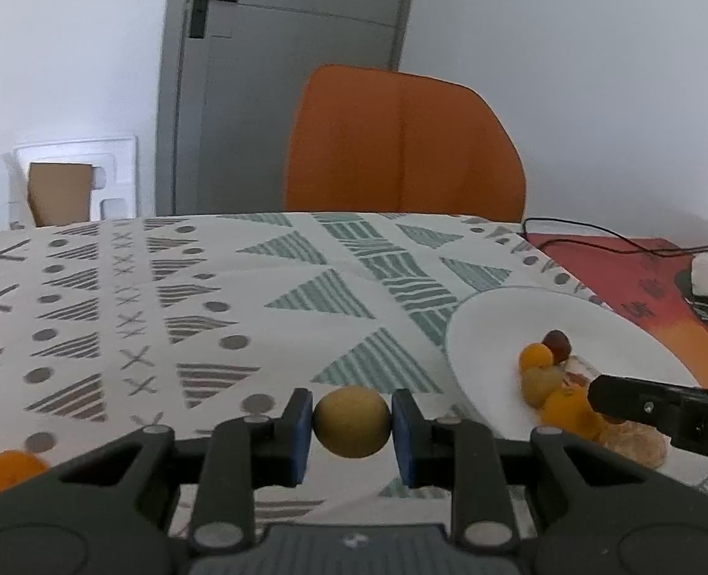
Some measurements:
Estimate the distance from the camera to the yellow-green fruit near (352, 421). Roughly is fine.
Approx. 0.13 metres
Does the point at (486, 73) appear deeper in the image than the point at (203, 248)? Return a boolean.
True
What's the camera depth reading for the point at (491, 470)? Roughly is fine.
Approx. 0.08 metres
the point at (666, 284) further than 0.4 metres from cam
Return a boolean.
True
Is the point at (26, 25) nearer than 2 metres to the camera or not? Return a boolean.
True
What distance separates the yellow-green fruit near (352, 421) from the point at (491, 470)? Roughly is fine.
Approx. 0.06 metres
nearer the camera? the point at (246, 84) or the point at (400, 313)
The point at (400, 313)
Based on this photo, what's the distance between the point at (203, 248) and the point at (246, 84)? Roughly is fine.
Approx. 1.30 metres
